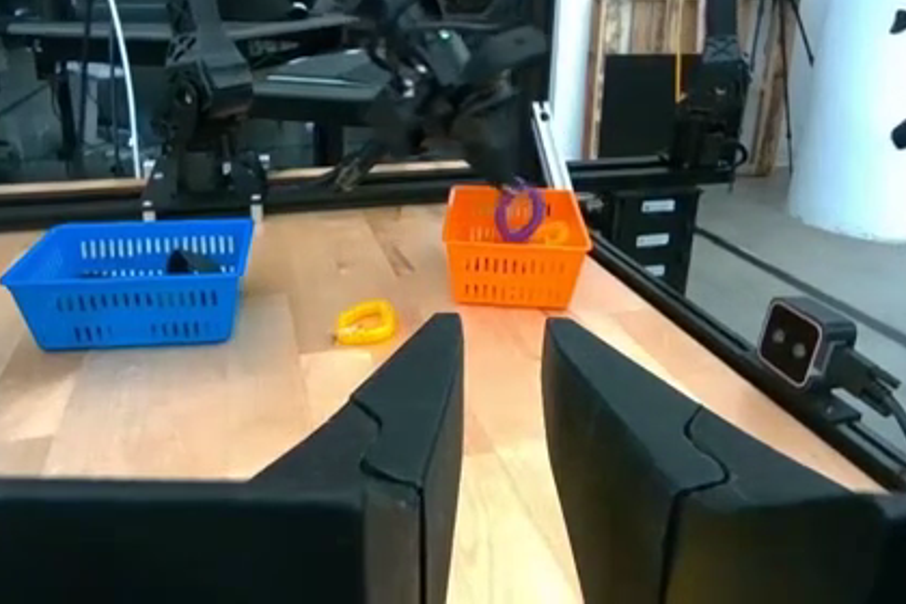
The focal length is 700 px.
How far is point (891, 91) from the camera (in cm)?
234.3
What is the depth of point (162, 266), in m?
0.543
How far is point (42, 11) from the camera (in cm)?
125.1
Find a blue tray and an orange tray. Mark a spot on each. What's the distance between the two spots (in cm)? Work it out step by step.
Blue tray: pixel (95, 292), depth ≈ 44.6 cm
Orange tray: pixel (503, 272), depth ≈ 53.0 cm
Difference in the image plane ≈ 27.0 cm
Depth difference = 53.0 − 44.6 = 8.4 cm
Distance = √(difference in the image plane² + depth difference²) = √(27.0² + 8.4²) = 28.3 cm
